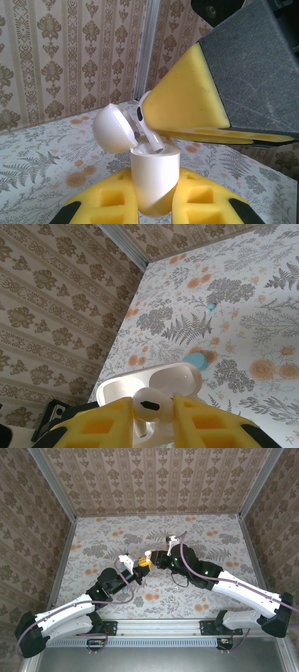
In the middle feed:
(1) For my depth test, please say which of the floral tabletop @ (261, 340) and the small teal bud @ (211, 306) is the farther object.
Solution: The small teal bud
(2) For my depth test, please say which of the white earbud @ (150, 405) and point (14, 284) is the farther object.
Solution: Point (14, 284)
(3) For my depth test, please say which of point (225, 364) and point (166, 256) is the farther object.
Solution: Point (166, 256)
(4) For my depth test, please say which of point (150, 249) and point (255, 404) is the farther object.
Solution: Point (150, 249)
